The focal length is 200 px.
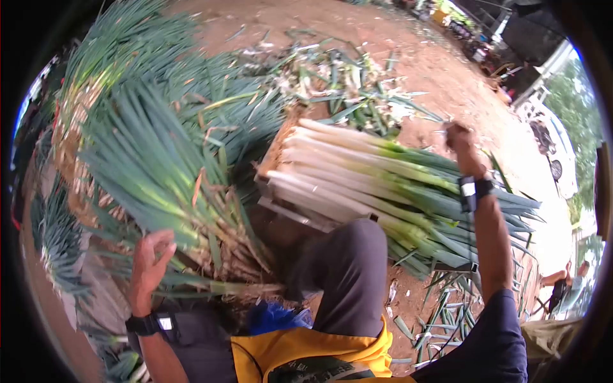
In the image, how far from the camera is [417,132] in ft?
3.468

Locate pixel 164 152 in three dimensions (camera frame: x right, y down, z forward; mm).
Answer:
(-460, -127, 490)

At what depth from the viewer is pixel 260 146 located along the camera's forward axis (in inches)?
28.96

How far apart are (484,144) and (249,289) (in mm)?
2082

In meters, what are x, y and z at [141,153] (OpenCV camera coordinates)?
(-0.543, -0.125, 0.451)

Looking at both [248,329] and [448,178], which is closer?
[448,178]

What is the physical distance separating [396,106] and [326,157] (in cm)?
85.8

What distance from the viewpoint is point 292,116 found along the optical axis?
1.888ft

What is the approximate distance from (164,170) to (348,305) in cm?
62.4

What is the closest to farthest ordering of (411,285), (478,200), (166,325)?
1. (166,325)
2. (478,200)
3. (411,285)

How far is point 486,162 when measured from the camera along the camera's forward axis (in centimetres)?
112.3

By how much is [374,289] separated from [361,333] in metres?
0.111

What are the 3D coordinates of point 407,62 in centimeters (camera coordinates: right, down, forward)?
(100.2, -132.8, 150.5)

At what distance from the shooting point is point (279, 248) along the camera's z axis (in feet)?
2.767

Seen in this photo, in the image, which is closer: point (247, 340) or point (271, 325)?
point (247, 340)

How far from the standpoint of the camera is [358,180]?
49.3 cm

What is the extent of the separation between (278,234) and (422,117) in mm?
1189

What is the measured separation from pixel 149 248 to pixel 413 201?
565 mm

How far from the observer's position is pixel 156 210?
480 millimetres

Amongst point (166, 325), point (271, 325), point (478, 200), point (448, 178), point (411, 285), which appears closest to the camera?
point (166, 325)

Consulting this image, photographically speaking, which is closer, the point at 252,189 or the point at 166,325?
the point at 166,325

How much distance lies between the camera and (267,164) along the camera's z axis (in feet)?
1.717

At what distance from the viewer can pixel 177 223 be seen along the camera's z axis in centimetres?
52.4
